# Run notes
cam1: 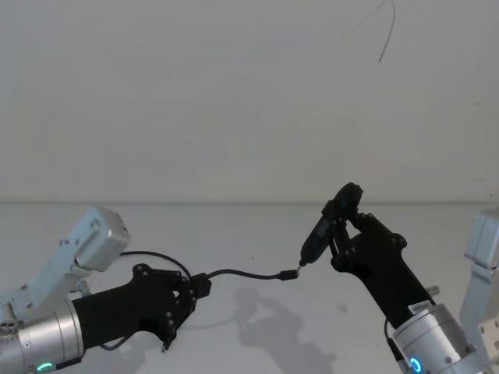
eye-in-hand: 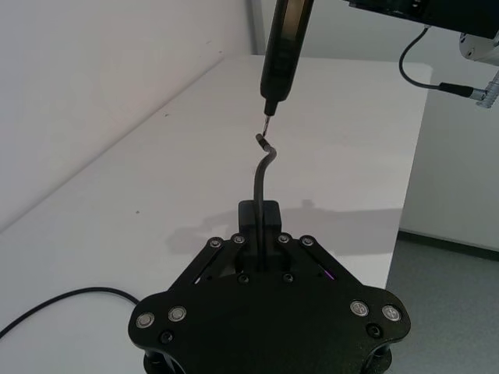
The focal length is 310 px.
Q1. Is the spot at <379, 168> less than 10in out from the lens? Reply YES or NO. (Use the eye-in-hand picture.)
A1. NO

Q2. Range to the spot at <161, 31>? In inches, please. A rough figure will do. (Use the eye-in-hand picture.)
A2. 24in

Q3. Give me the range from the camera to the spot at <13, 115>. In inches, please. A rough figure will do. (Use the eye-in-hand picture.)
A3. 16in

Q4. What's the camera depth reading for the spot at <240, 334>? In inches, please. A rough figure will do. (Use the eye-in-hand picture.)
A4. 4in

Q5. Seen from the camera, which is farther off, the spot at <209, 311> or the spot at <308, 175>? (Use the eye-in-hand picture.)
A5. the spot at <308, 175>

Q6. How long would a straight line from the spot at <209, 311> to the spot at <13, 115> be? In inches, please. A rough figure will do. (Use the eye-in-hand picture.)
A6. 19in

